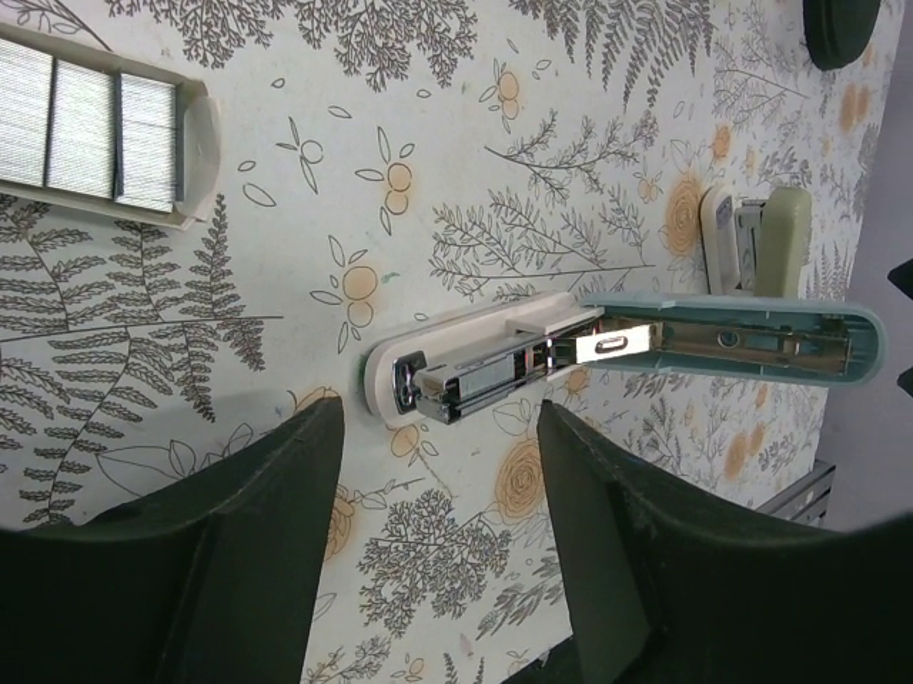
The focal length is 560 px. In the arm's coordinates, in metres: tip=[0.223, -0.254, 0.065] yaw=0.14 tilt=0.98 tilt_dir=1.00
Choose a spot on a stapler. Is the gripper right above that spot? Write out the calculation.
Stapler: pixel (442, 371)
Spot straight below the gripper: (344, 383)
Gap right in the image ≈ 0.021 m
Gap up in the image ≈ 0.005 m
Image right, in the arm's axes = (cos(yaw), sin(yaw)) = (cos(0.14), sin(0.14)) = (0.990, 0.140)
Image up, in the arm's axes = (-sin(yaw), cos(yaw)) = (-0.140, 0.990)
Move = gap right × image right + gap up × image up = 0.021 × (0.990, 0.140) + 0.005 × (-0.140, 0.990) = (0.020, 0.008) m
New position = tip + move = (0.223, -0.254) + (0.020, 0.008) = (0.243, -0.246) m
Length of the move = √(0.020² + 0.008²) = 0.022 m
Lined up (within 0.02 m)? 0.022 ≥ 0.02, so no
